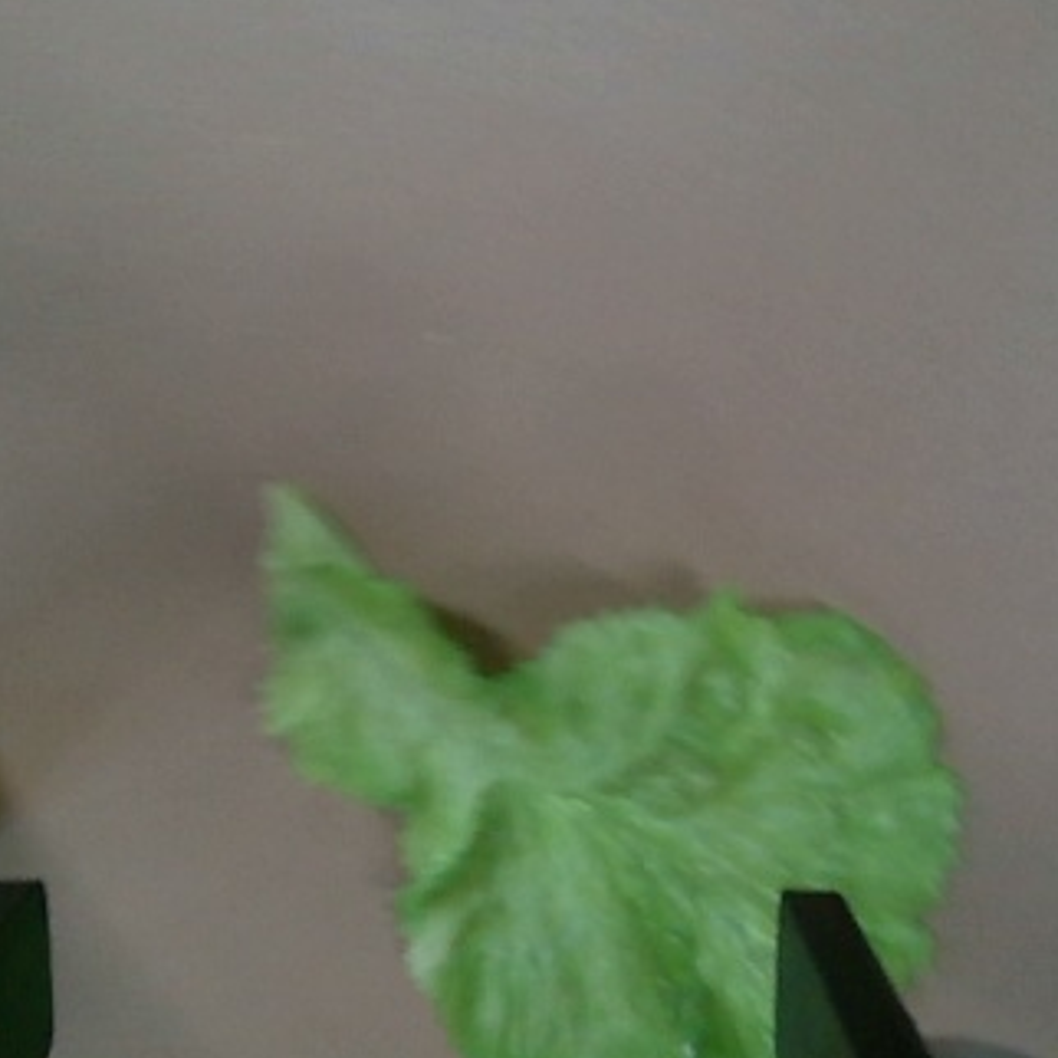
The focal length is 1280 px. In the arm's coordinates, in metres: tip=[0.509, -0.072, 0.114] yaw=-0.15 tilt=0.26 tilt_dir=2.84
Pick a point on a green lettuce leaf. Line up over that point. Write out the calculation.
Green lettuce leaf: at (612, 803)
Spot straight below the gripper: (578, 702)
Offset right in the picture ≈ 0.007 m
Offset up in the picture ≈ -0.021 m
Picture right, in the arm's axes = (cos(yaw), sin(yaw)) = (cos(-0.15), sin(-0.15)) = (0.989, -0.149)
Picture up, in the arm's axes = (-sin(yaw), cos(yaw)) = (0.149, 0.989)
Move = offset right × picture right + offset up × picture up = 0.007 × (0.989, -0.149) + (-0.021) × (0.149, 0.989) = (0.004, -0.022) m
Target = tip + move = (0.509, -0.072) + (0.004, -0.022) = (0.513, -0.094) m
Length of the move = √(0.004² + (-0.022)²) = 0.022 m
Lined up already (within 0.02 m)? 0.022 ≥ 0.02, so no
